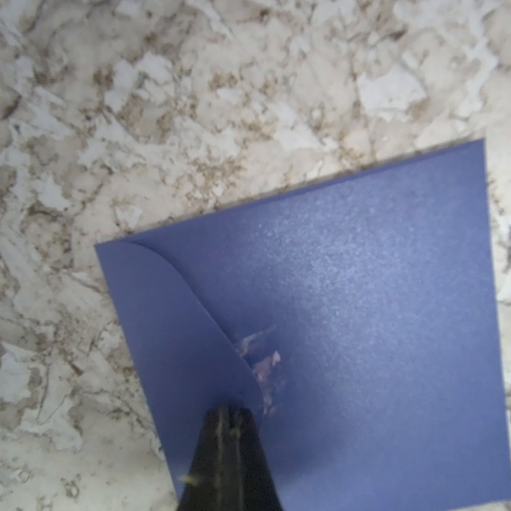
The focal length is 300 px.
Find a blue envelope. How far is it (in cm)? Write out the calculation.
Location: (346, 325)
Opposite edges: (151, 413), (497, 318)
Size in pixels = sqrt((497 - 151)^2 + (413 - 318)^2) = 359 px
Real size: about 10.1 cm
Distance from the camera = focal length * real size / size in pixels = 300 * 10.1 / 359 = 8.4 cm
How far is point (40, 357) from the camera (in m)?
0.090
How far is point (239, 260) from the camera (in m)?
0.082
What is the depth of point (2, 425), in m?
0.095
